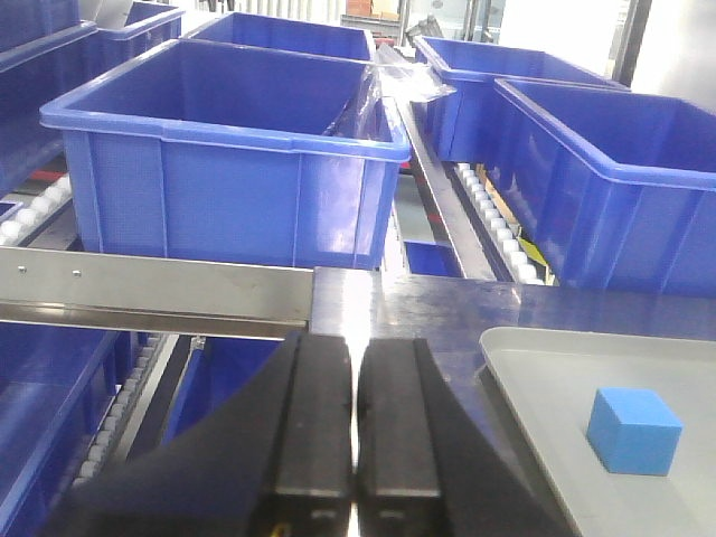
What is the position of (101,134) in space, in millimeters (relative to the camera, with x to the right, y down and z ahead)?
(-224, -103, 520)

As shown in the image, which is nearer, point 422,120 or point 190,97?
point 190,97

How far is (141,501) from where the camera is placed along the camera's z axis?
0.061 metres

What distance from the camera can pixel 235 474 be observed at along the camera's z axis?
0.227 ft

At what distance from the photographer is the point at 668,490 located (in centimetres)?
31.2

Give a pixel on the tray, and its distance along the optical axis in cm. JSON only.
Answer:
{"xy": [526, 369], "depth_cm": 41.6}

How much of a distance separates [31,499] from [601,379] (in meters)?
0.768

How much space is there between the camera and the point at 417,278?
1.884 feet

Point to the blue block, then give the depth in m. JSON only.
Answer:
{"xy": [633, 430], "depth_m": 0.310}

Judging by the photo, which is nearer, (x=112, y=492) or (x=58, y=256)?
(x=112, y=492)

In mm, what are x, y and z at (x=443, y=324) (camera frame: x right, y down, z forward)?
(87, 69, 481)

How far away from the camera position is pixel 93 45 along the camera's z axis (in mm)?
883

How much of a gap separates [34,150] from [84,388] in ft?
1.374

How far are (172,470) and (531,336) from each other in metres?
0.412

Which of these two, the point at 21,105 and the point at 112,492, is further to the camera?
the point at 21,105

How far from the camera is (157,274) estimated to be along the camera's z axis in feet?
1.934

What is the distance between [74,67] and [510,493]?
93.0cm

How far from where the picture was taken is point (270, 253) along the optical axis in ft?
1.969

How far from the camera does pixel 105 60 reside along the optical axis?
0.913m
